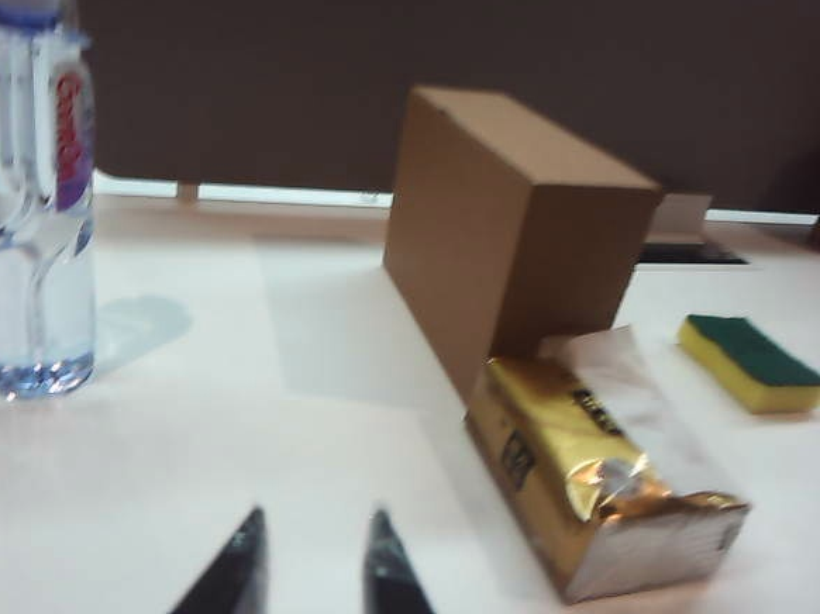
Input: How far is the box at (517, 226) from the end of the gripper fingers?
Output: Approximately 30.9 centimeters
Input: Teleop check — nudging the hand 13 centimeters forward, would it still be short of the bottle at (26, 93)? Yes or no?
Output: Yes
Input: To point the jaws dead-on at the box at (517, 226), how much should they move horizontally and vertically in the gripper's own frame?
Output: Right by 8.8 centimeters, then down by 7.9 centimeters
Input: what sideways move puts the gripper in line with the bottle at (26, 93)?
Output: Left by 16.6 centimeters
